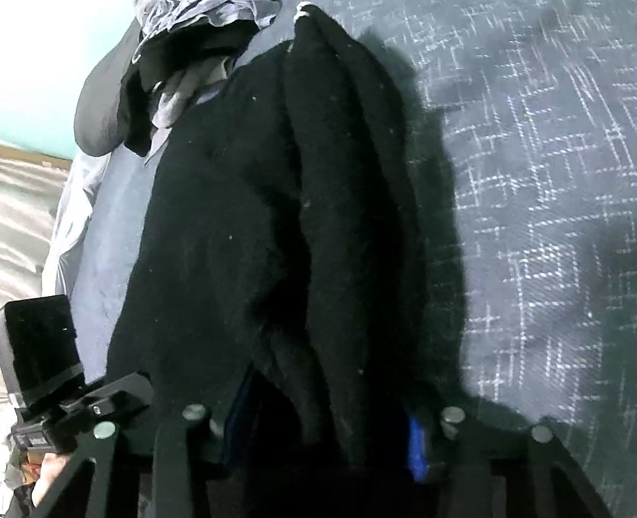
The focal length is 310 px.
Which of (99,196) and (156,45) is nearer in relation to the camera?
(156,45)

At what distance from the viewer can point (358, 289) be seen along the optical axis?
0.286 ft

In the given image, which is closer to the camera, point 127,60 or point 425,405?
point 425,405

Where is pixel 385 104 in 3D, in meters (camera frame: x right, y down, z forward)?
(0.026, -0.061, 0.110)

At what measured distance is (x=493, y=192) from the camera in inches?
3.53

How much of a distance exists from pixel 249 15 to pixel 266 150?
29.8 centimetres

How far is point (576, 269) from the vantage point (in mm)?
66

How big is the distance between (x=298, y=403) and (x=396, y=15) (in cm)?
21.1

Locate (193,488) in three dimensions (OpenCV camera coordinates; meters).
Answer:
(-0.027, 0.047, 0.048)

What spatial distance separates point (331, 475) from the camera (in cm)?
7.5

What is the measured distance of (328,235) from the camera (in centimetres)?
9.4

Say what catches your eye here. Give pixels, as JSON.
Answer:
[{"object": "sweater", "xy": [233, 231]}]

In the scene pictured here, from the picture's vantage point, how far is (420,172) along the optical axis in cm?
11.2

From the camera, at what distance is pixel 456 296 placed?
9.2 cm

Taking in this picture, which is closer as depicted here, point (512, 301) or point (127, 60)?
point (512, 301)

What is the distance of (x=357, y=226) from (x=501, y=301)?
0.164ft

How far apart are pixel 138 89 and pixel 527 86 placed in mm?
521

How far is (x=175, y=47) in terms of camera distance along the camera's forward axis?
0.285 metres
